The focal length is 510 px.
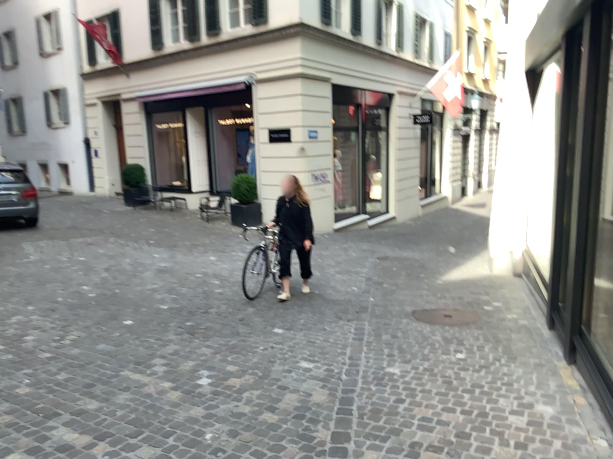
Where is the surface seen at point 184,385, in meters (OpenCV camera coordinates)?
(-0.83, 1.10, 3.60)

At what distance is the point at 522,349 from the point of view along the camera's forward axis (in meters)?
4.20

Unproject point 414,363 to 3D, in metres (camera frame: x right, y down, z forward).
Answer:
(0.90, 1.06, 4.02)

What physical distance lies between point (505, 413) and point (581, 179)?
70.7 inches

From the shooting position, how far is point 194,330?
16.0ft

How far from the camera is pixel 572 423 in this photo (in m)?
2.94

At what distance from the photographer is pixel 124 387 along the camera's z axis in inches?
139

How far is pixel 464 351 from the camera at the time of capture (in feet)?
13.8

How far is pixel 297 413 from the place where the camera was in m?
3.19

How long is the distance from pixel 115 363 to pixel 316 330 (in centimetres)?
191

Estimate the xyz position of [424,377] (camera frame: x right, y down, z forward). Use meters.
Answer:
(0.90, 1.09, 3.72)

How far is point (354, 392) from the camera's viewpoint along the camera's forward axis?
3525 millimetres

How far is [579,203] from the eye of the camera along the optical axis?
373 cm

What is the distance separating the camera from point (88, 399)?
10.9 ft

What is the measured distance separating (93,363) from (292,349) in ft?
5.30
